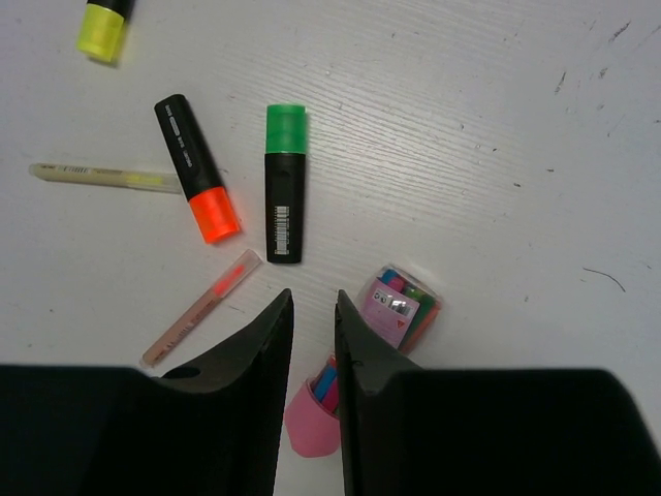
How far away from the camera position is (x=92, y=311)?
30.7 cm

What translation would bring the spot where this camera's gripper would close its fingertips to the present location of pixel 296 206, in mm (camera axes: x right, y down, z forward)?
(-16, -48, 119)

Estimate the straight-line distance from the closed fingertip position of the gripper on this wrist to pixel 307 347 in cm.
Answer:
14.4

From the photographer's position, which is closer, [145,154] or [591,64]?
[591,64]

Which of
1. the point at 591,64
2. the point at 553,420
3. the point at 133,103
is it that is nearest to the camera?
the point at 553,420

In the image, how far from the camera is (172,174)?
0.29 metres

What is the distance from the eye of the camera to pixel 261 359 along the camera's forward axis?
3.40 inches

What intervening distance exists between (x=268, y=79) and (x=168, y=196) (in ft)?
0.36

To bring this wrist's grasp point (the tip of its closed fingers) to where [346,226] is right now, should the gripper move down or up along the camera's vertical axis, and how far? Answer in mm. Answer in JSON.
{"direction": "up", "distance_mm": 35}

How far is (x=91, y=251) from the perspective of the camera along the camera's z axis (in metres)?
0.30

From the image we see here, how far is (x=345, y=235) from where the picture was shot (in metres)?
0.28

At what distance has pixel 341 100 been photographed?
0.895 ft

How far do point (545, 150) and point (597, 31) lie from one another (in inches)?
3.07

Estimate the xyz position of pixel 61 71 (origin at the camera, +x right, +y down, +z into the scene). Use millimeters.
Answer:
(-203, -138, 302)

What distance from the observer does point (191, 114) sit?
0.927 feet

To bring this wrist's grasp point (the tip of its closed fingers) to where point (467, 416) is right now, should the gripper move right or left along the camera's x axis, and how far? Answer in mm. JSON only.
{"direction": "right", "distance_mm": 17}

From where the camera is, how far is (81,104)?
301mm

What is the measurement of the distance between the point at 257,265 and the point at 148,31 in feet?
0.61

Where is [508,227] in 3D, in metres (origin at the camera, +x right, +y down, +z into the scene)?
(0.115, -0.017, 0.261)

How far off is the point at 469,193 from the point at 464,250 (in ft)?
0.12

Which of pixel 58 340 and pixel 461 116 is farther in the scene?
pixel 58 340

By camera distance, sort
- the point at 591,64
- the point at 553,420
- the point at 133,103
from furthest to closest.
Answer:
the point at 133,103 → the point at 591,64 → the point at 553,420

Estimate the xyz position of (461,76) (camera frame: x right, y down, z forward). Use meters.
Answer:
(0.085, -0.115, 0.261)

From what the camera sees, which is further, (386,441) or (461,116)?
(461,116)

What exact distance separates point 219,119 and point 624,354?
0.31 m

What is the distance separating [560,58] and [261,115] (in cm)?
19.7

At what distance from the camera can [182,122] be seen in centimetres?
27.7
